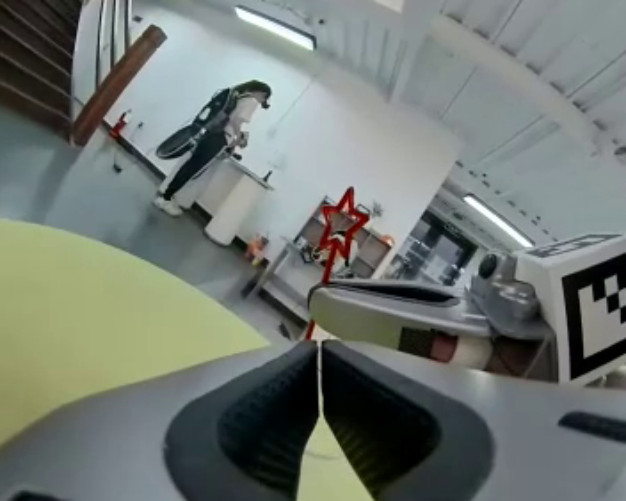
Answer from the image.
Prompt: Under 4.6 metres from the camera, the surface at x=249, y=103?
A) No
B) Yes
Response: B)

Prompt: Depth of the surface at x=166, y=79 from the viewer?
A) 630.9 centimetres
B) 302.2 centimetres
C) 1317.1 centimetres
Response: B)

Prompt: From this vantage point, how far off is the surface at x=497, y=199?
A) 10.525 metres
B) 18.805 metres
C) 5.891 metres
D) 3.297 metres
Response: D)

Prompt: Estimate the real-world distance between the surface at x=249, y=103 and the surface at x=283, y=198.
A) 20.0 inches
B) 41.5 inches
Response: B)

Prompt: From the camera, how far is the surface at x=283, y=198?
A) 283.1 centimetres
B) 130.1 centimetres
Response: A)

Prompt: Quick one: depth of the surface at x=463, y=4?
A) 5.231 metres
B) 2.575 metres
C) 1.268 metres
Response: C)

